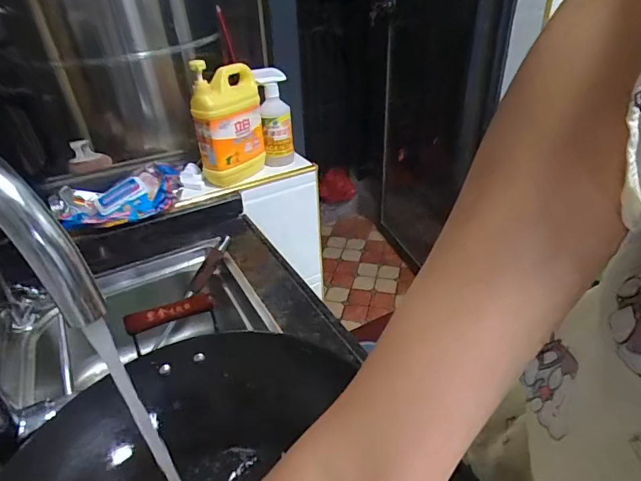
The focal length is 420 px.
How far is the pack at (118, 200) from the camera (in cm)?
85.6
